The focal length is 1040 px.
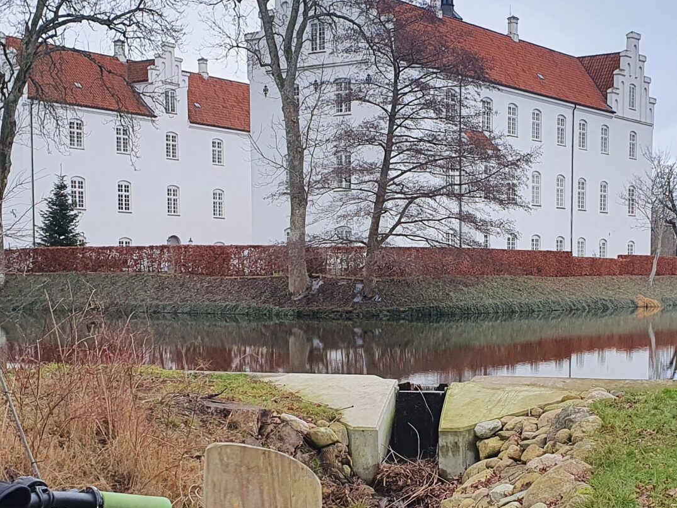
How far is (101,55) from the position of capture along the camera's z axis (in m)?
46.3

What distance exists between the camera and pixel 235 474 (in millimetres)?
2064

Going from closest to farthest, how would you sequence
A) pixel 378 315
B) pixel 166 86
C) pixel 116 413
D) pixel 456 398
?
pixel 116 413 → pixel 456 398 → pixel 378 315 → pixel 166 86

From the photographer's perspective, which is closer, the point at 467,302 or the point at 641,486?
the point at 641,486

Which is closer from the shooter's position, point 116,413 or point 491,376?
point 116,413

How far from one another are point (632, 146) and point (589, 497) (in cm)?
6606

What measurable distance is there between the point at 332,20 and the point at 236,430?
2669 centimetres

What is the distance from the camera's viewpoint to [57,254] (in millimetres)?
47092

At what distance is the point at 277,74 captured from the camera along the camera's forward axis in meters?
37.2

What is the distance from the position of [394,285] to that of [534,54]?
31301 millimetres

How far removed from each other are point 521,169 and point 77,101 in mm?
23021

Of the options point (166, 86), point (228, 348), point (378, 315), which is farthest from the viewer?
point (166, 86)

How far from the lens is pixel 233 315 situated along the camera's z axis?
39803 mm

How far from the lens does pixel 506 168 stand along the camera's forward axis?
40150mm

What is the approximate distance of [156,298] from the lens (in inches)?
1712

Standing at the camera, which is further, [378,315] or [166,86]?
[166,86]

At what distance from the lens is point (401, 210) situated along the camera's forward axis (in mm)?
39024

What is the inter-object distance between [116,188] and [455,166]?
83.7 ft

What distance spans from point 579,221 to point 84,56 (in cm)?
3487

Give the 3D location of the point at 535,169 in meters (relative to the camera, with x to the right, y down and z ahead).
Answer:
(11.86, -5.04, 62.36)

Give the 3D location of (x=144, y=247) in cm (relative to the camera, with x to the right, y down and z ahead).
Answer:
(-887, -22, 4957)

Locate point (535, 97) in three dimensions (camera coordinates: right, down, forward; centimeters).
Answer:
(1197, -938, 6308)

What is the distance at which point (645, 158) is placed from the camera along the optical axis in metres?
71.3
